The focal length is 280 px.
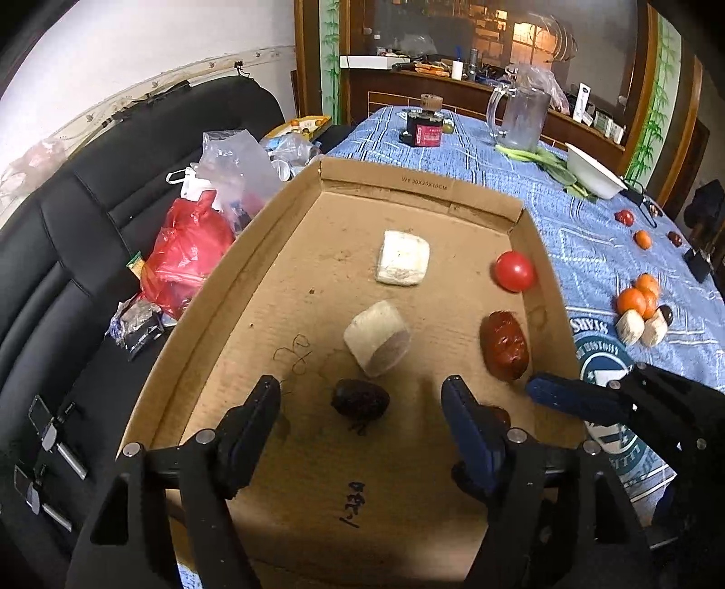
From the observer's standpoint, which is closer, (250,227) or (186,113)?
(250,227)

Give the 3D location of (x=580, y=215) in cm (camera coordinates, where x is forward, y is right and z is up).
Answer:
(29.0, 31.0, 12.7)

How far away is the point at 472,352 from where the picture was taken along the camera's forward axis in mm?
158

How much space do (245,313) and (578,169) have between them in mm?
547

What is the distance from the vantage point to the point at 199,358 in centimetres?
12.9

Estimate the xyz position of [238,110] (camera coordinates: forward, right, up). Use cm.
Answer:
(81.2, -48.1, 76.1)

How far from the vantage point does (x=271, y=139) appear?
812 mm

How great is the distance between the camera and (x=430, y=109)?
1.079 ft

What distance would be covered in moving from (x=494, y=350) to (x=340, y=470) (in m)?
0.103

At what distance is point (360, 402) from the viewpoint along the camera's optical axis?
0.390 feet

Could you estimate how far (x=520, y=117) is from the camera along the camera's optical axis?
351 mm

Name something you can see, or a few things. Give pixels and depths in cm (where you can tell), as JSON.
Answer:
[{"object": "larger red date", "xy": [504, 345], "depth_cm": 13.9}, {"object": "dark dried date", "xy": [360, 398], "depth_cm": 11.9}, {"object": "white bowl", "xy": [593, 171]}, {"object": "beige chunk", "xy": [376, 339], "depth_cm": 12.7}, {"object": "white chunk", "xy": [402, 257], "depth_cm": 16.6}, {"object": "glass pitcher", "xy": [521, 116]}]

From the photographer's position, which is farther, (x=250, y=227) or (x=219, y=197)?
(x=219, y=197)

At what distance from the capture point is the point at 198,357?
0.128 m

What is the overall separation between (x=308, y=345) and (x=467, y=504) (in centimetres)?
12.1

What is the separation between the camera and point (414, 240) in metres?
0.171

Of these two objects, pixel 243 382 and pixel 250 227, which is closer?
pixel 243 382

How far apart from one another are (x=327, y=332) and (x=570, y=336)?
0.147 metres
